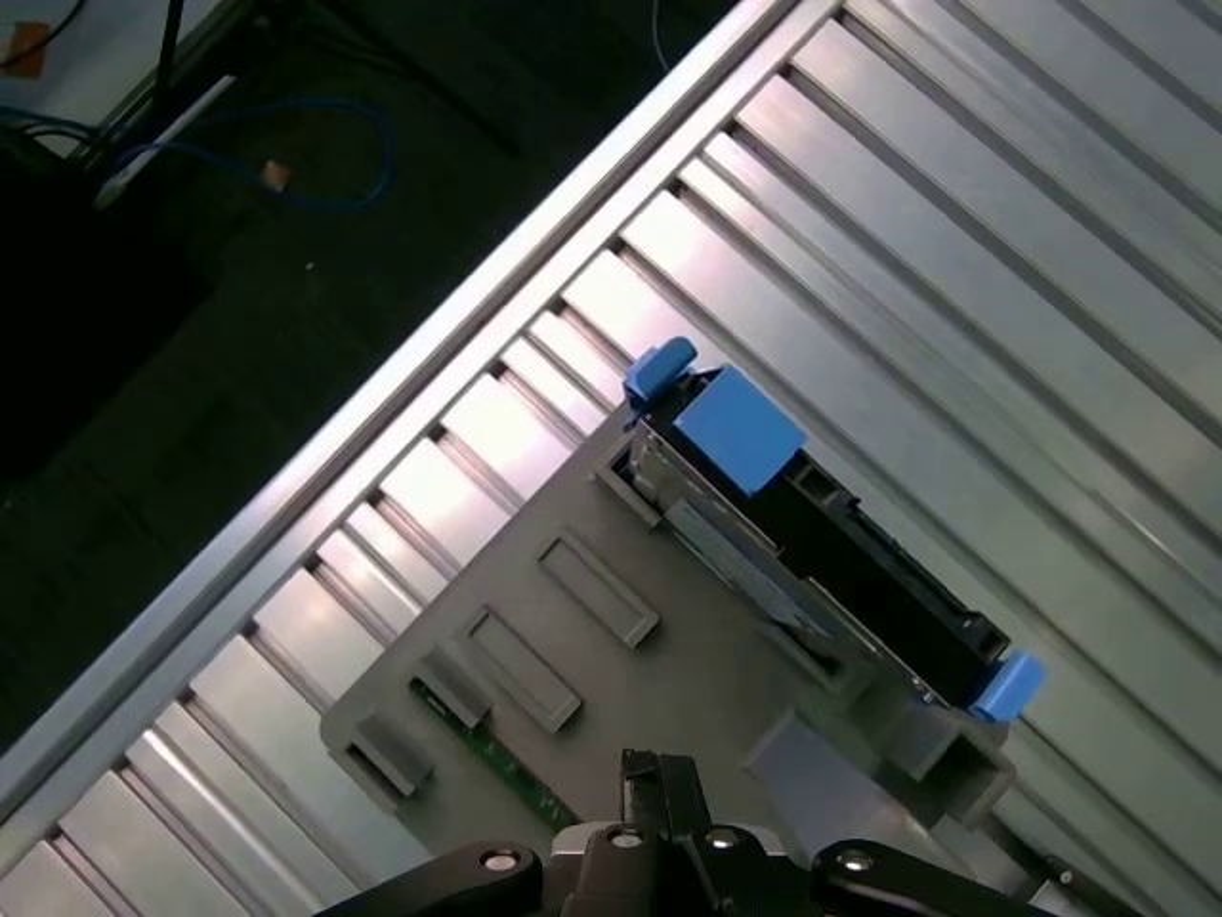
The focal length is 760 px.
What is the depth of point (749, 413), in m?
0.177
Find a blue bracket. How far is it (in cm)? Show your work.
Pixel: (1020, 673)
Edges: (989, 720), (1033, 656)
Span in the image = sqrt((1033 - 989)^2 + (720 - 656)^2) = 78 px
Actual span ≈ 1.8 cm
Depth = focal length * actual span / span in the image = 760 * 1.8 / 78 = 17.5 cm
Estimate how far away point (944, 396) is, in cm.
33.7
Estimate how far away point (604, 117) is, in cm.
121.0
